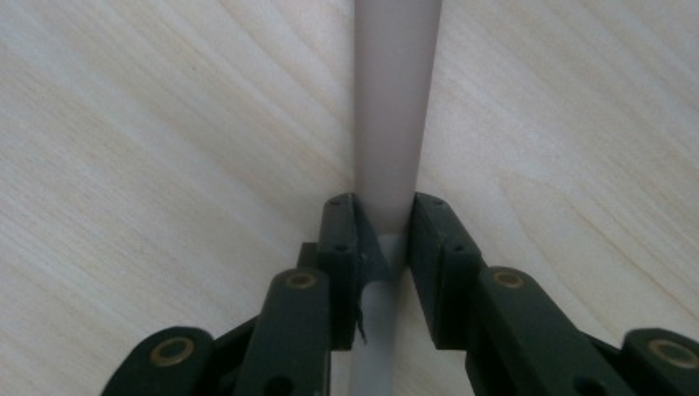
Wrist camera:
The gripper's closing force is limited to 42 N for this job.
**Give an estimate of the distance between the pale handle located at (394, 116) and pixel (693, 228).**
11.5 cm

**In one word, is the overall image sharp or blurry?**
Blurry

**Is it more than 20 cm from the camera to the pale handle located at (394, 116)? (yes/no)**
no

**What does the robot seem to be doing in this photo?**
It seems to be gripping a long, pale object over a wood-grain surface.

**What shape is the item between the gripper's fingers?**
Long, narrow and rod-like

**How far into the scene is pixel (112, 327), counting from the camera?**
12.1 cm

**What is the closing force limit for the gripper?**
The gripper's closing force is limited to 42 N.

